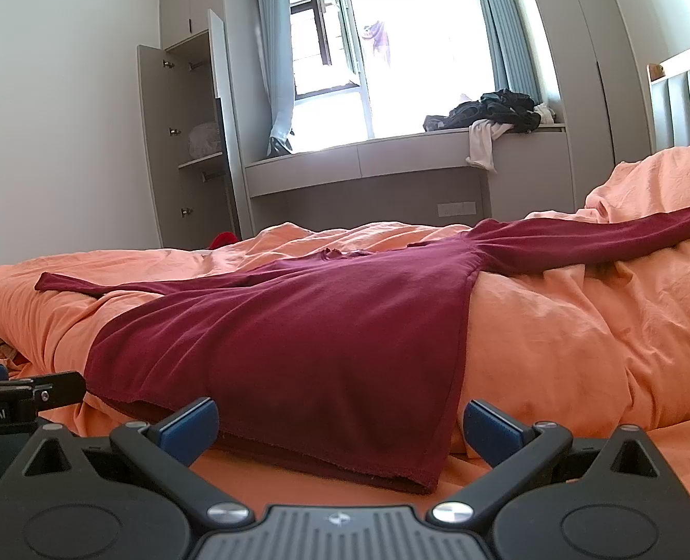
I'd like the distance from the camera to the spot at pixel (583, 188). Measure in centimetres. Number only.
168.6
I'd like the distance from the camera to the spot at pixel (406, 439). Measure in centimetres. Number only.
25.6
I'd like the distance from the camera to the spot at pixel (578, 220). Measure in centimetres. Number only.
51.3
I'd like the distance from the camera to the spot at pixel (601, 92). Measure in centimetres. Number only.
152.1
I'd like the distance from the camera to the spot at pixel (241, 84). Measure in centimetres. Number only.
214.2
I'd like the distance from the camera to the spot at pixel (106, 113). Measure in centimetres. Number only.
172.4
